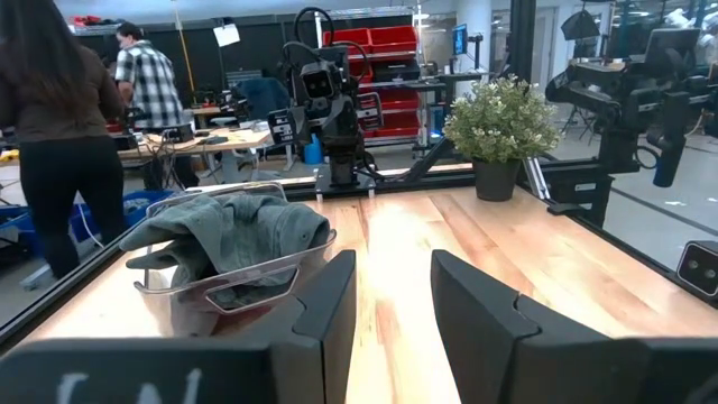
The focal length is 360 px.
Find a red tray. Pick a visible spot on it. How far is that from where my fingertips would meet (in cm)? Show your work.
Where the fingertips would meet: pixel (395, 269), depth ≈ 11.0 cm
Red tray: pixel (393, 39), depth ≈ 398.2 cm
Ahead = object depth - fingertip depth = 398.2 - 11.0 = 387.2 cm
Right of the fingertips ≈ 33.3 cm
Down from the fingertips ≈ -184.3 cm
Distance = sqrt(ahead^2 + right^2 + down^2) = sqrt(387.2^2 + 33.3^2 + (-184.3)^2) = 430.1 cm
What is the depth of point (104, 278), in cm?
50.5
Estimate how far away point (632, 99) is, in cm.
71.0
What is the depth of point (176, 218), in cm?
31.0
